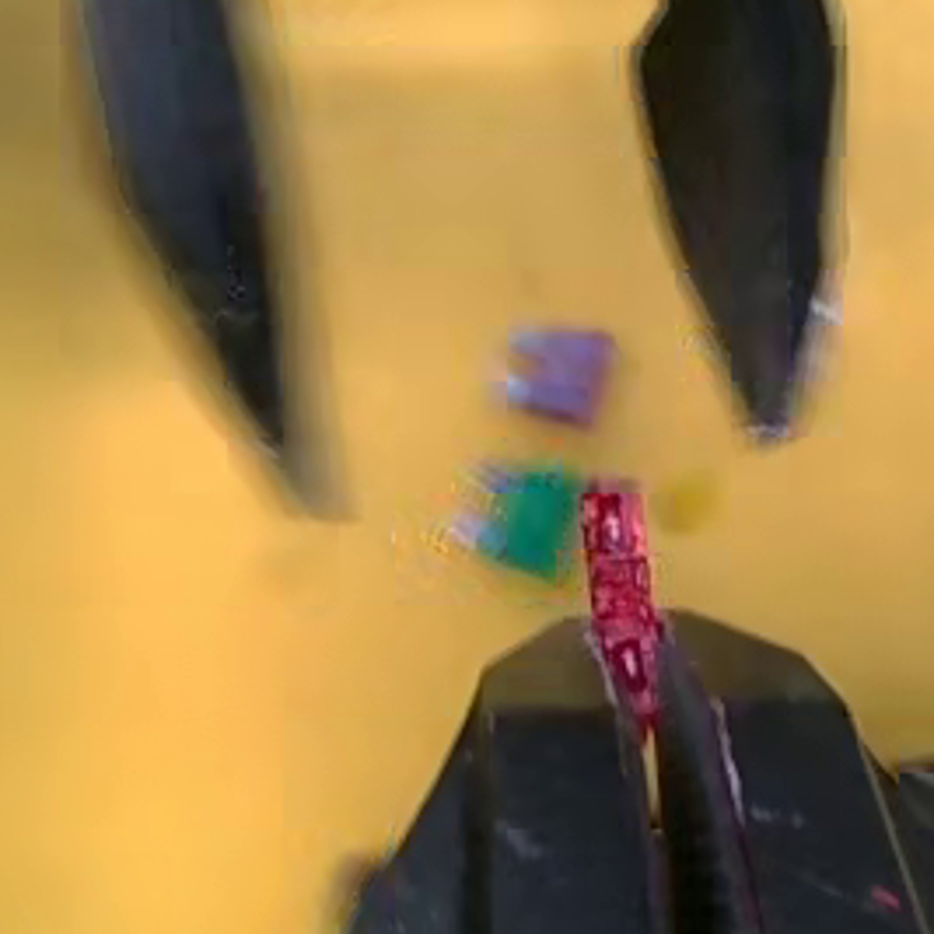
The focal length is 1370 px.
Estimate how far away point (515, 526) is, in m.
0.225
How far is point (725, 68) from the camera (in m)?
0.141
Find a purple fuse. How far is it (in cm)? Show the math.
Location: (564, 369)
Edge pixels: (507, 360), (606, 384)
Size in pixels = √((606 - 507)² + (384 - 360)²) = 102 px
Actual size ≈ 1.8 cm
Depth = focal length × actual size / size in pixels = 1370 × 1.8 / 102 = 24.2 cm
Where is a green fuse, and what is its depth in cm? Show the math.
Location: (522, 515)
Edge pixels: (506, 569), (541, 463)
Size in pixels = √((541 - 506)² + (569 - 463)²) = 112 px
Actual size ≈ 1.9 cm
Depth = focal length × actual size / size in pixels = 1370 × 1.9 / 112 = 23.2 cm
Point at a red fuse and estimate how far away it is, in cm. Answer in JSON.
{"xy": [620, 603], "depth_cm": 9.4}
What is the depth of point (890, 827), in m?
0.069
